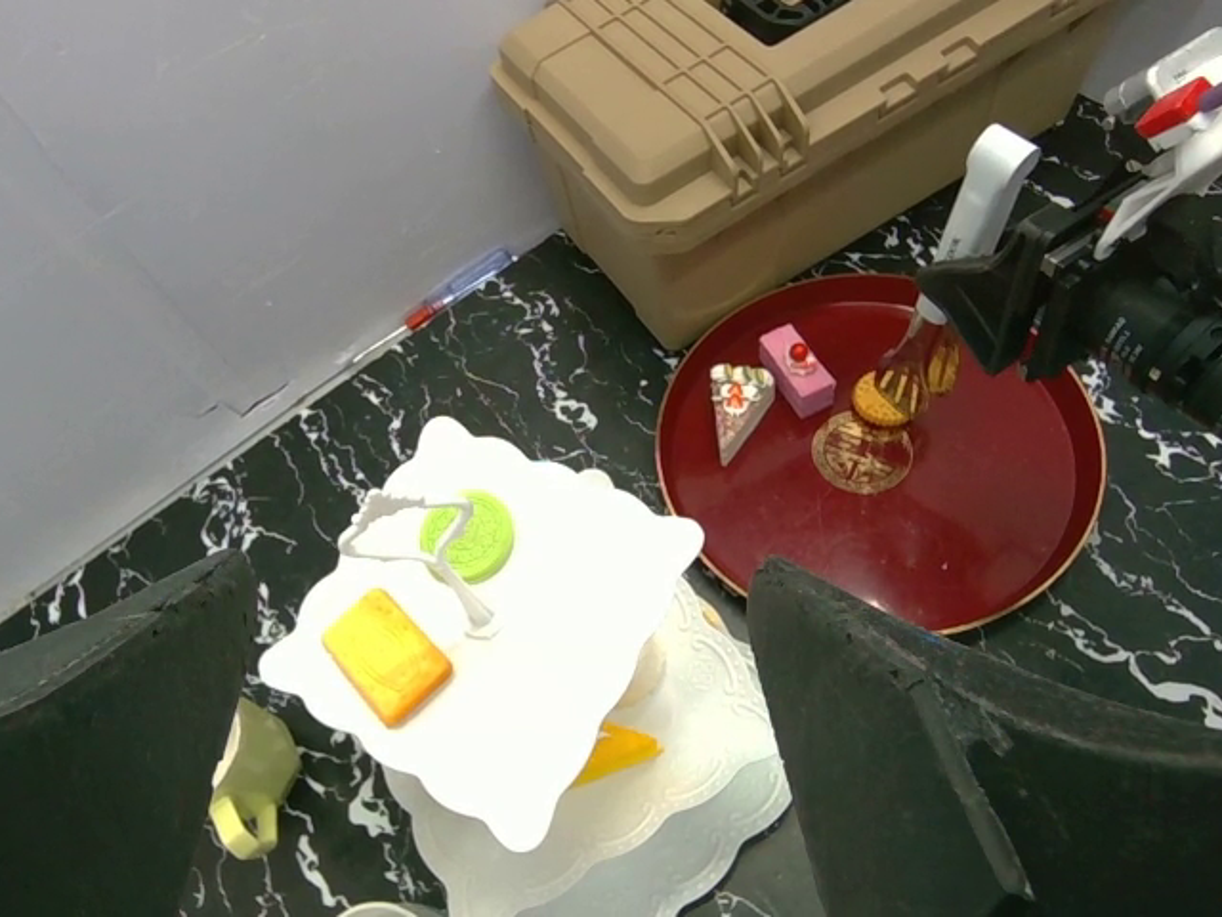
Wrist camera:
> If this scene were split into depth-ordered layers for compositing, would the layer for the green round biscuit @ x=478, y=553 sit above the layer for the brown round pastry @ x=873, y=409? Return JSON.
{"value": "yes"}
> A gripper starting at the camera moves straight at a fixed speed. Which of the green round biscuit @ x=478, y=553 or the brown round pastry @ x=873, y=409 takes more time to reach? Return JSON.
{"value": "the brown round pastry"}
> If something is placed just right of the orange rectangular pastry @ x=382, y=650 in the picture, is it on the side of the orange rectangular pastry @ x=382, y=650 that faces the brown round pastry @ x=873, y=409? Return JSON.
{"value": "yes"}
> If crop_x is updated from the orange rectangular pastry @ x=382, y=650's center x to the triangular slice @ x=743, y=383's center x, does the crop move toward the right or left? Return JSON.
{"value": "right"}
> Which is horizontally closer to the image's right edge, the green round biscuit @ x=478, y=553 or the pink cake @ x=804, y=381? Return JSON.
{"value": "the pink cake"}
